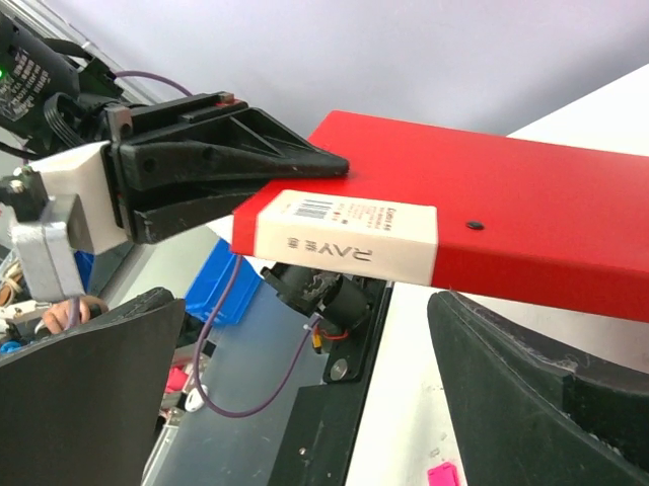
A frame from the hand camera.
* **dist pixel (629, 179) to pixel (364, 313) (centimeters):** 37
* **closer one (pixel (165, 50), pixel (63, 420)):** pixel (63, 420)
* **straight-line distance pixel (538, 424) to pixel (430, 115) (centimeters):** 65
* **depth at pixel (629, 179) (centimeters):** 29
